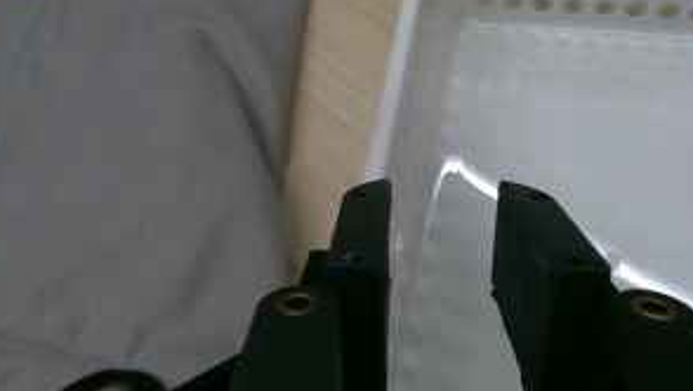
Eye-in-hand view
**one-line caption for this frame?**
A black two-finger gripper over a white plastic bin, with grey cloth beside it on a light wood surface.

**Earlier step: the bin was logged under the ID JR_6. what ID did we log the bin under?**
JR_6

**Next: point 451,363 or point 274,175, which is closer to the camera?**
point 451,363

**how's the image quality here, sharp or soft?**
It's a bit soft and grainy, with dim lighting and some bright glare.

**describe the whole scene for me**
Two black gripper fingers reach in from the bottom of the frame, held apart. On the right is a white plastic bin with a row of holes near the top and shiny reflections on it. On the left is wrinkled grey fabric, with a strip of light wood surface showing between the two.

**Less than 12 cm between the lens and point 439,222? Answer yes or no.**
no

